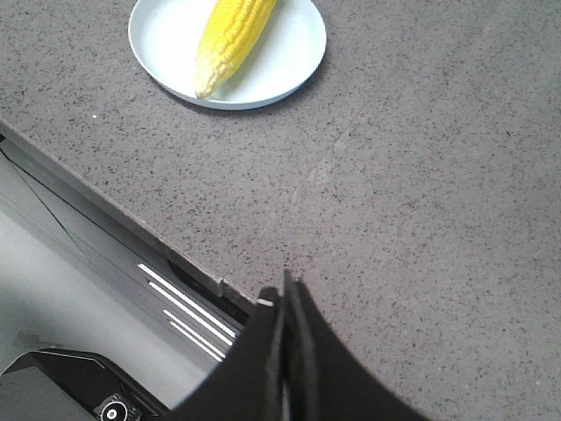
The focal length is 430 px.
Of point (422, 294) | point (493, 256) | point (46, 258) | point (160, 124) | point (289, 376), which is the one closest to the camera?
point (289, 376)

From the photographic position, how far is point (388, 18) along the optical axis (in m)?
0.472

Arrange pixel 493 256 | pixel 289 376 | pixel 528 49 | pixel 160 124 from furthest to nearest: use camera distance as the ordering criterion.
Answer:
pixel 528 49 → pixel 160 124 → pixel 493 256 → pixel 289 376

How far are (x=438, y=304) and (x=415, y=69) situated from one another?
0.789ft

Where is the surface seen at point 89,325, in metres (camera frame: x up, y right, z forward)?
(-0.299, -0.448, 1.037)

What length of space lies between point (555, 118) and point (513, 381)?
0.864ft

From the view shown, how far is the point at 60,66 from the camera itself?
1.281 ft

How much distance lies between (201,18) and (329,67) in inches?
5.41

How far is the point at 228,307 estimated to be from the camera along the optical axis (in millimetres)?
373

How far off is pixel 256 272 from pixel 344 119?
0.553ft

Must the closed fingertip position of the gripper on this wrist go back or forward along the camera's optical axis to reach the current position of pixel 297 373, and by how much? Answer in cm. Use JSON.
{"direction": "back", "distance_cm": 3.8}

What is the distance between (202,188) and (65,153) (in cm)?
11.3

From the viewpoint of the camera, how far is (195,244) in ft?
1.064

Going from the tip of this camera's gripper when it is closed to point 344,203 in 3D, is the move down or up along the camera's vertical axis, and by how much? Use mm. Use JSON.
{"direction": "up", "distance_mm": 30}

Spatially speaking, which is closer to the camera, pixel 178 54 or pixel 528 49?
pixel 178 54

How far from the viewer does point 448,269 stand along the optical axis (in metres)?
0.336

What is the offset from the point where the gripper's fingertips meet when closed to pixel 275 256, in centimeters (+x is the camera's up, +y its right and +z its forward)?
(-1.1, -0.5, 20.9)

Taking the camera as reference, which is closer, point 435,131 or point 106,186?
point 106,186

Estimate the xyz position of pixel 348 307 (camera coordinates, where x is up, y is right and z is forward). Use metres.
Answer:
(-0.078, 0.051, 0.313)

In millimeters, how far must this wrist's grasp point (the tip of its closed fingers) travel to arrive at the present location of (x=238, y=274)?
203

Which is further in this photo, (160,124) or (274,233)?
(160,124)

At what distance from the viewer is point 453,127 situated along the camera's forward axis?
40.7 centimetres

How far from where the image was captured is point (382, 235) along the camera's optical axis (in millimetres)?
344

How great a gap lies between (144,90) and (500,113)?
33.7cm

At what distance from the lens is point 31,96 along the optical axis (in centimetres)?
37.1

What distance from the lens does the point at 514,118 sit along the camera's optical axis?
42.0 cm

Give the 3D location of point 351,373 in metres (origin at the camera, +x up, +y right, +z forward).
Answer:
(-0.029, 0.012, 0.073)
